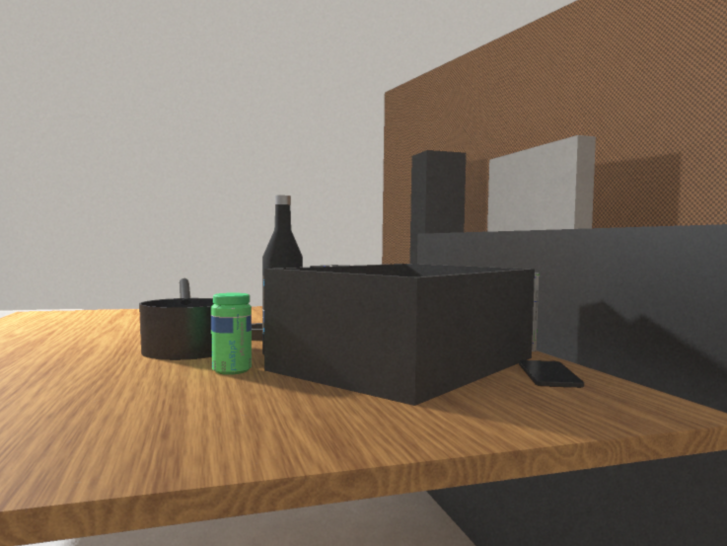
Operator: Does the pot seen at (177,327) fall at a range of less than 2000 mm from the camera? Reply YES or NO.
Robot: YES
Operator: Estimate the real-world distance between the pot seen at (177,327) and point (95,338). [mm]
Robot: 333 mm
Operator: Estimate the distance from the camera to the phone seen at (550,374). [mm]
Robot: 862 mm
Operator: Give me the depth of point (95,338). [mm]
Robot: 1188 mm
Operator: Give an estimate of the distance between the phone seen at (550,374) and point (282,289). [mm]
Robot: 450 mm
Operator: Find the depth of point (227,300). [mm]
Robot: 865 mm
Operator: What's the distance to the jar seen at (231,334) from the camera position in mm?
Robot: 866 mm
